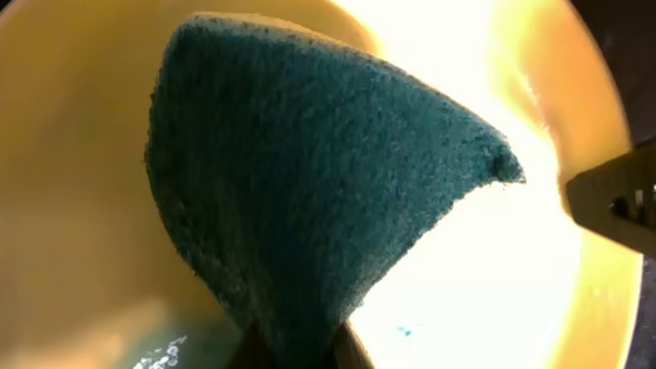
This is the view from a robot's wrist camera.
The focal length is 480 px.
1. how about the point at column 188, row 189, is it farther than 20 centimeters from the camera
nope
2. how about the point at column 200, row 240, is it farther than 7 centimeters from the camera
yep
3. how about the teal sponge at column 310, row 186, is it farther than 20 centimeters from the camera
nope
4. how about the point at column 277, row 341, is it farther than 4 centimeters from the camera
yep
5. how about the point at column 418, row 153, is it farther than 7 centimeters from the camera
yep
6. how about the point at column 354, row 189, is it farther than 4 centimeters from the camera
yep
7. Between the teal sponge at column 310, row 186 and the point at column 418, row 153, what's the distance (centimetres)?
~2.3 centimeters
